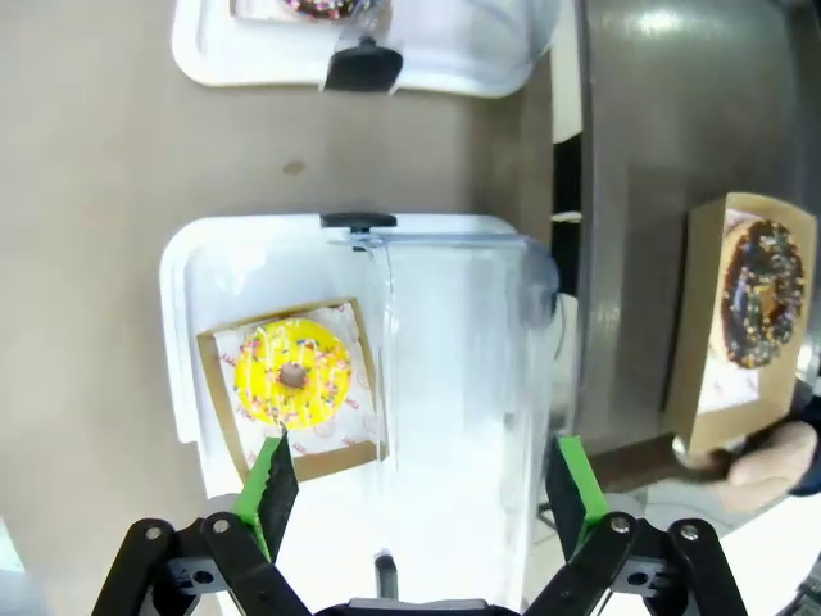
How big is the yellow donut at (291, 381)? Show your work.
Actual size ≈ 9.0 cm
Edge pixels: (239, 358), (348, 387)
Size in the image = √((348 − 239)² + (387 − 358)²) = 113 px
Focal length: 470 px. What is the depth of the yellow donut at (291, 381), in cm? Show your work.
Depth = focal length × actual size ÷ size in the image = 470 × 9.0 ÷ 113 = 37.4 cm
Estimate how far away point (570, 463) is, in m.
0.12
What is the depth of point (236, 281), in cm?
34.9
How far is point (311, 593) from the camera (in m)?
0.42
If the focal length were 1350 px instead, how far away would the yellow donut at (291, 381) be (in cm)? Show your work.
Depth = focal length × actual size ÷ size in the image = 1350 × 9.0 ÷ 113 = 107.5 cm
